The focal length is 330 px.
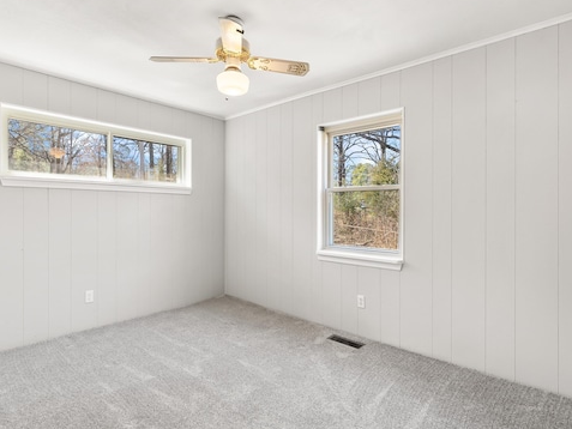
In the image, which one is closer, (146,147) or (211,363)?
(211,363)

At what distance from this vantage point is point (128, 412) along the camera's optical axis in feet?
6.54

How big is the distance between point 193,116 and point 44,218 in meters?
2.00

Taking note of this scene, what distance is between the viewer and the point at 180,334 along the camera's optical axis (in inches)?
125

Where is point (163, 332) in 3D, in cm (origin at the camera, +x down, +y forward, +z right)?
(116, 325, -120)

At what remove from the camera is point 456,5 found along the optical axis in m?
2.02

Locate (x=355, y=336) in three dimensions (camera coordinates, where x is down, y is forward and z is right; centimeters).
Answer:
(116, 315, 66)

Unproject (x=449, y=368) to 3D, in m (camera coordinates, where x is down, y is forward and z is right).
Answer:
(1.18, 2.52, 1.24)

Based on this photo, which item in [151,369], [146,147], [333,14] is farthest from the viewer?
[146,147]

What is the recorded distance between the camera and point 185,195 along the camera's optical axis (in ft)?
13.5

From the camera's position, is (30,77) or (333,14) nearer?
(333,14)

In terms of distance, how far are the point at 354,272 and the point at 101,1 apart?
2802 millimetres

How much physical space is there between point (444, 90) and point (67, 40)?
285 cm

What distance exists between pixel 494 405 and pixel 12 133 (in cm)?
424

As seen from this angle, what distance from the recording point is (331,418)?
1947 millimetres

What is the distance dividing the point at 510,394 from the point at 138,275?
350 centimetres

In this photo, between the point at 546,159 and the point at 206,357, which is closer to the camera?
the point at 546,159

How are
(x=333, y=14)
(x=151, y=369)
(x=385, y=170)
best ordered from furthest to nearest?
(x=385, y=170)
(x=151, y=369)
(x=333, y=14)

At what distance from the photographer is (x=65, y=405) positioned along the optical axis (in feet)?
6.74

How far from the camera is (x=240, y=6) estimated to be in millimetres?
2022

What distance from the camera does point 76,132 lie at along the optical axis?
3310 mm

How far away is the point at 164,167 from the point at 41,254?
1.56m

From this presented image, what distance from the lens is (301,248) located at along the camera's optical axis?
3.63 m
